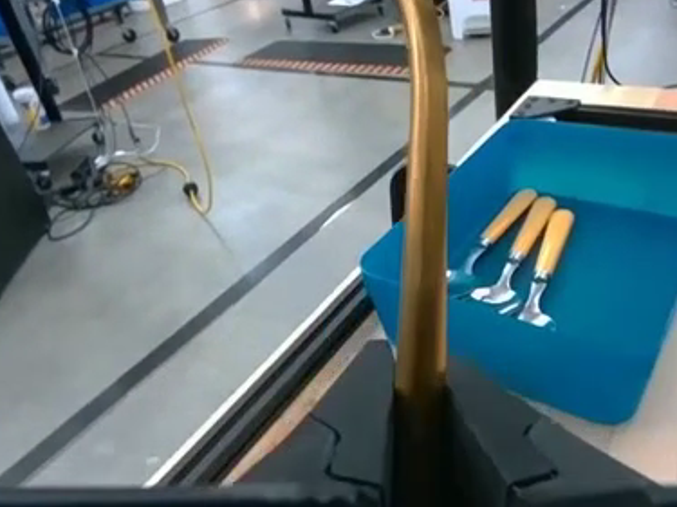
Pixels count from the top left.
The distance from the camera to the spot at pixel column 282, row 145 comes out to 9.3 ft.
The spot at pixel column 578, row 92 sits 2.2 ft from the camera.
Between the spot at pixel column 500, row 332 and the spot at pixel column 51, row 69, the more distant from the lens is the spot at pixel column 51, row 69.
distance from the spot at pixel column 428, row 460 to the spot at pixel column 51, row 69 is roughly 14.3 ft
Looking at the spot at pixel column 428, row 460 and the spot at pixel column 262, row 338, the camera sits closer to the spot at pixel column 428, row 460.
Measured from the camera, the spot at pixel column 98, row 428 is 5.0 ft away.
